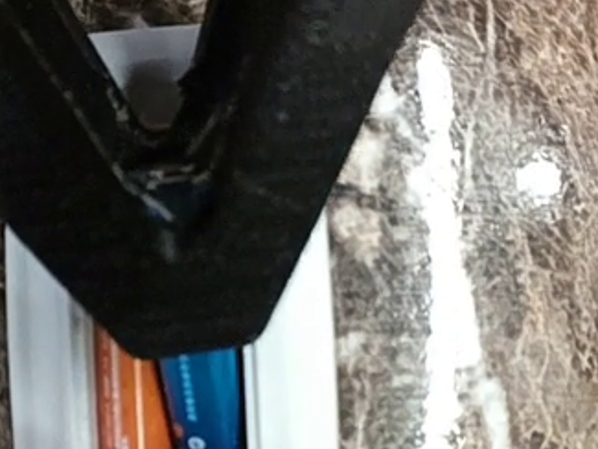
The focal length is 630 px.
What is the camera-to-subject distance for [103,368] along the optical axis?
8.3 centimetres

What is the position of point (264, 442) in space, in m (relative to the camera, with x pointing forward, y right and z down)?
(0.083, -0.004, 0.030)

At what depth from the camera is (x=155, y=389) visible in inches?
3.33

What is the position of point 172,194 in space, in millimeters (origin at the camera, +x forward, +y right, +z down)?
(58, -12, -3)

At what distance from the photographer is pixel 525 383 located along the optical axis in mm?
108

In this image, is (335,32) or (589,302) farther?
(589,302)

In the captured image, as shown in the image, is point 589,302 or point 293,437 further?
point 589,302

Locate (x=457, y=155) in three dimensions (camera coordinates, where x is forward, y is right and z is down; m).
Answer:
(0.114, 0.029, -0.012)

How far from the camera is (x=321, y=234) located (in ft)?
0.309

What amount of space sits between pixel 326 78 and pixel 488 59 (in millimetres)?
83

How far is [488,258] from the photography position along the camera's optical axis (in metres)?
0.111

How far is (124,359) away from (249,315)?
3.0 centimetres

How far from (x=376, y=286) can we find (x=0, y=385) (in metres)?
0.067

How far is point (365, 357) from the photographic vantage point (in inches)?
4.14

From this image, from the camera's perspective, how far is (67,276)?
0.054 meters

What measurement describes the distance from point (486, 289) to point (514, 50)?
0.156ft

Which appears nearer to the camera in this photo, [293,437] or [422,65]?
[293,437]

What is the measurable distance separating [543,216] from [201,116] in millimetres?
78

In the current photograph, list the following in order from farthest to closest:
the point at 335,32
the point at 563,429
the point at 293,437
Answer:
the point at 563,429, the point at 293,437, the point at 335,32

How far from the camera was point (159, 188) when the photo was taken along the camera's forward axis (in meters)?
0.057

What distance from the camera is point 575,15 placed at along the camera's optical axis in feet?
0.404

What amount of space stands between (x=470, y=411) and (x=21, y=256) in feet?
0.260

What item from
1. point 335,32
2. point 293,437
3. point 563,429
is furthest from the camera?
point 563,429
